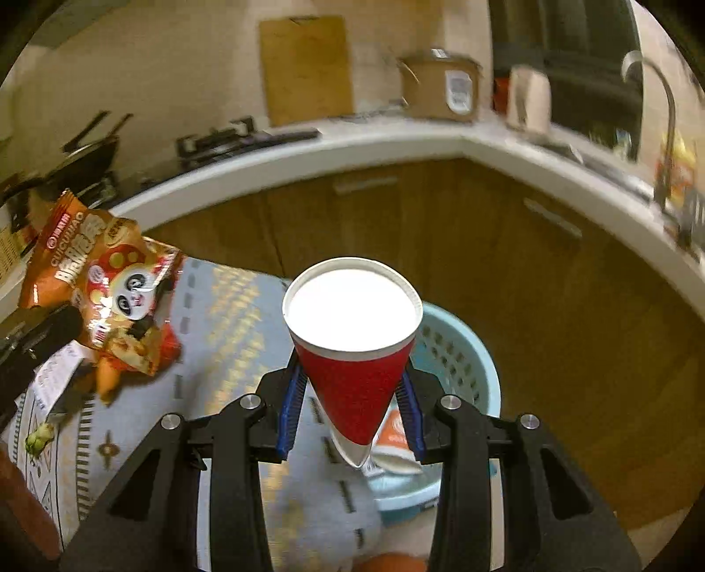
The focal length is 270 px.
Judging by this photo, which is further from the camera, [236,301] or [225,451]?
[236,301]

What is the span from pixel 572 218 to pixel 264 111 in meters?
0.96

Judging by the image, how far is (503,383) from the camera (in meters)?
0.66

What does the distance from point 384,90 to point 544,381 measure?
1144 millimetres

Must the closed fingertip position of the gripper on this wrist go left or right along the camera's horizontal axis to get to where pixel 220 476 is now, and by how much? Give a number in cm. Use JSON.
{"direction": "left", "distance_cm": 3.2}

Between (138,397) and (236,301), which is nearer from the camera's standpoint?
(138,397)

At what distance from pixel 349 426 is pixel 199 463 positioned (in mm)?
62

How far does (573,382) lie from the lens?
16.29 inches

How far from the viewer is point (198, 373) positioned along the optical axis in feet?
0.70

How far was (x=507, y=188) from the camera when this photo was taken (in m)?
0.47

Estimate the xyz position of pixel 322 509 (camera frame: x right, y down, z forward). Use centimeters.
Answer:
(-1.9, 14.8, 13.5)

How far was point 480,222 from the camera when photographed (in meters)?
0.58

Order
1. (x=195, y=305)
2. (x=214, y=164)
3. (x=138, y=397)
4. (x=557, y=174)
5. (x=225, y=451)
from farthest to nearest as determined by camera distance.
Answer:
(x=214, y=164), (x=557, y=174), (x=195, y=305), (x=138, y=397), (x=225, y=451)

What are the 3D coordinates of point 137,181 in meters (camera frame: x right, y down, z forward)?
(-0.506, -0.248, 0.456)

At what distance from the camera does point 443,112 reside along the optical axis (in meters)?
0.64

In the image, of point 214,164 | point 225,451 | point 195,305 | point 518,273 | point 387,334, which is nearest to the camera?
point 225,451

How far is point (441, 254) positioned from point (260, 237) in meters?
0.49

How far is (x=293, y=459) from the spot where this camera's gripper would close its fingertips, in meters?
0.10

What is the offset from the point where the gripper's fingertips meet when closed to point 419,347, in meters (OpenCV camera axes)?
(0.098, 0.053, 0.254)

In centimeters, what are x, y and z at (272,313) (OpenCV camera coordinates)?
(-8.4, 2.8, 28.0)

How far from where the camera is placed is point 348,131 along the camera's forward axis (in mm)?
539

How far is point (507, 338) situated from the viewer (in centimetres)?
60.6

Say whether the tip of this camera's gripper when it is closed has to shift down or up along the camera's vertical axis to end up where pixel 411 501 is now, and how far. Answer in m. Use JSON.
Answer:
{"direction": "down", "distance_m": 0.147}

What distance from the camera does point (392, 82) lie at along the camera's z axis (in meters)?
0.87

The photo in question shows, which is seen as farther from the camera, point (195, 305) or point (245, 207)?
point (245, 207)

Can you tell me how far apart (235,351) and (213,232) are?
11.63 inches

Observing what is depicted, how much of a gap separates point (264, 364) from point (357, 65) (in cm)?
107.9
